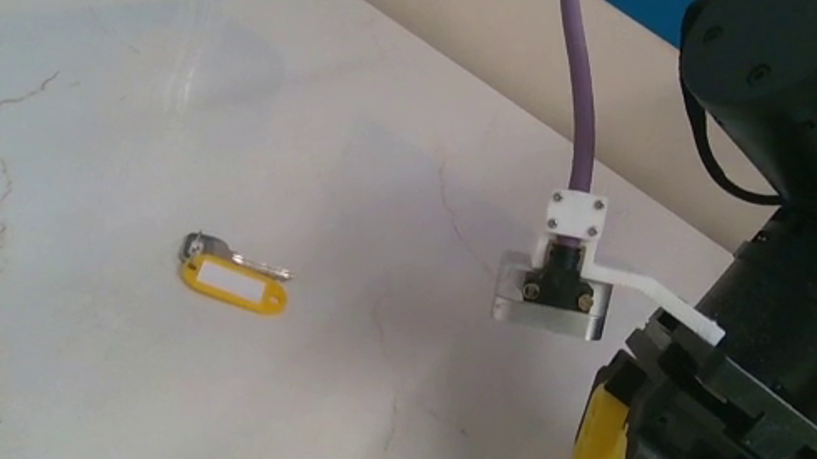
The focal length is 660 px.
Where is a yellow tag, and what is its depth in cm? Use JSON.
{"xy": [214, 276], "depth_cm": 29.9}
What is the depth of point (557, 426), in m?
0.339
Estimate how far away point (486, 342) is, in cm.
36.2
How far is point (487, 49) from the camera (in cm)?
70.1
